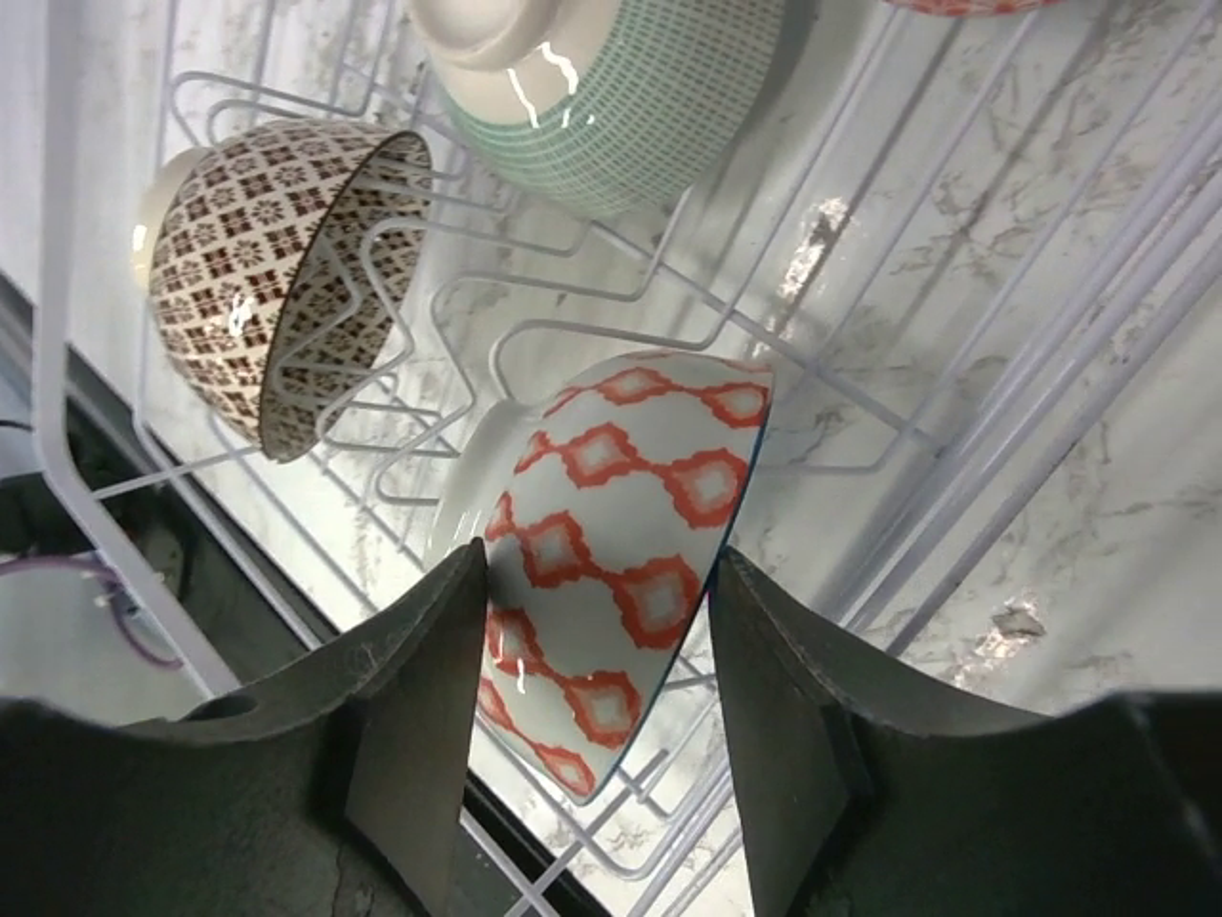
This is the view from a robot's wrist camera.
[request] What's the brown-patterned ceramic bowl at (273, 316)'s width?
A) 141 mm B) 96 mm
[reply] B)
[request] Camera distance of the brown-patterned ceramic bowl at (273, 316)?
A) 339 mm B) 193 mm
[reply] B)
